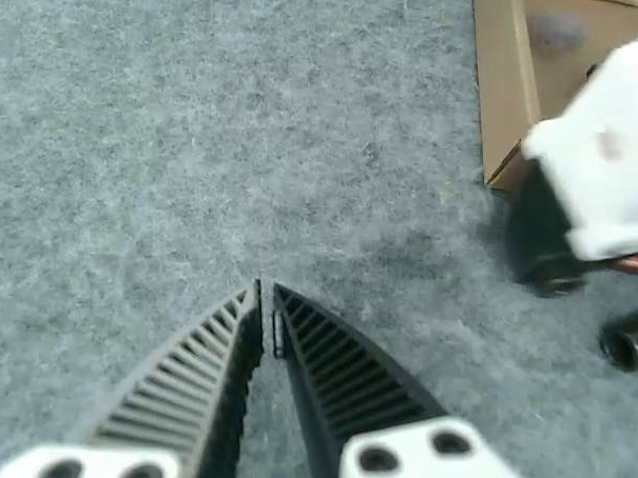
how far away is the box at column 500, row 98 from the camera in this shot
About 21.3 centimeters
Need depth of the point at column 552, row 470 from the camera.
About 16.5 centimeters
Distance from camera: which is greater, the point at column 601, row 156 or the point at column 18, row 330?
The point at column 18, row 330
Say the depth of the point at column 194, row 440.
About 7.8 centimeters
